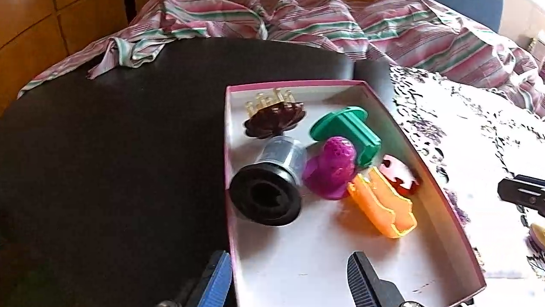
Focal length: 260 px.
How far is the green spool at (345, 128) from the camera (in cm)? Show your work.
Real size ~ 7.1 cm
Edge pixels: (323, 115), (381, 151)
Size in the image = sqrt((381 - 323)**2 + (151 - 115)**2) = 68 px
Distance from the camera = focal length * real size / size in the image = 260 * 7.1 / 68 = 27.1 cm
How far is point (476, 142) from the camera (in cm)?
34.2
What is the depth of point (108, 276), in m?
0.185
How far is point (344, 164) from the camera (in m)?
0.230
